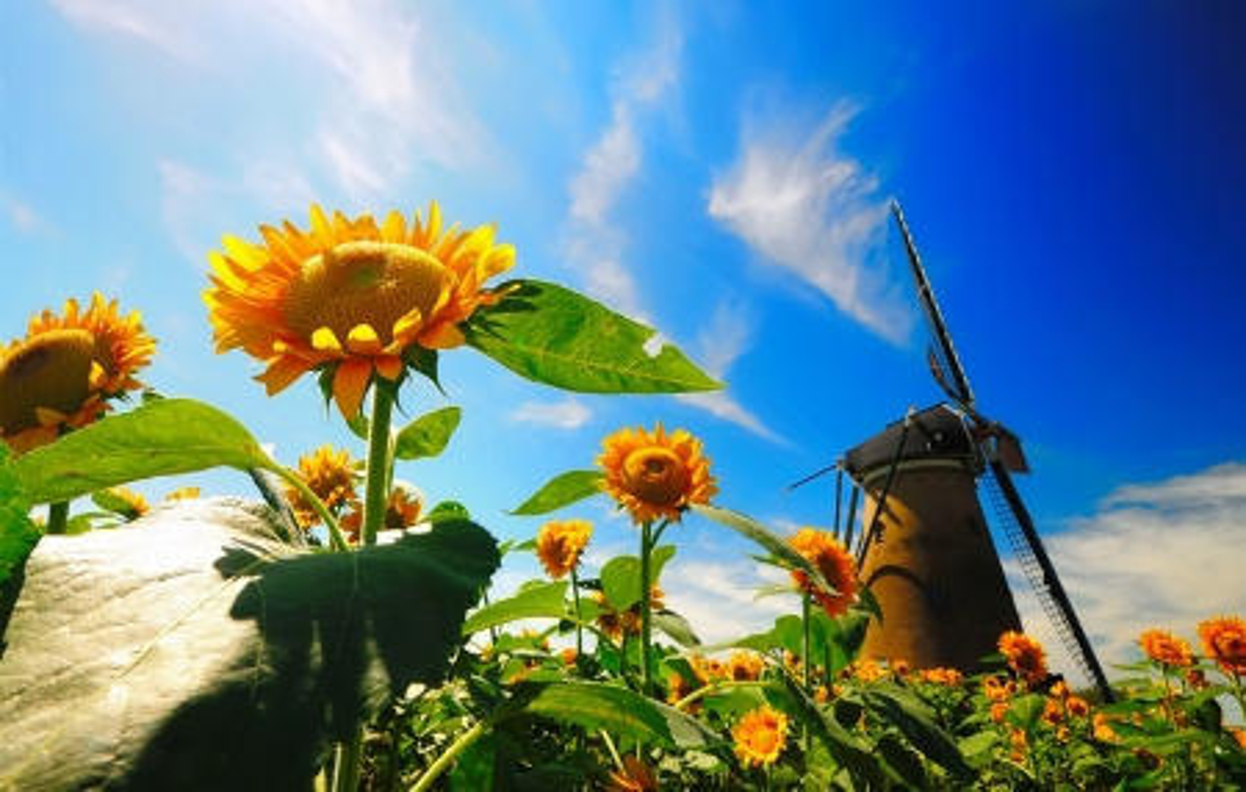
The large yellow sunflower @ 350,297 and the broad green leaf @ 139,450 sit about 18.4 cm from each other.
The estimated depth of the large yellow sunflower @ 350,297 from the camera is 74.1 cm.
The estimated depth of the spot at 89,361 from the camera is 97.1 cm.
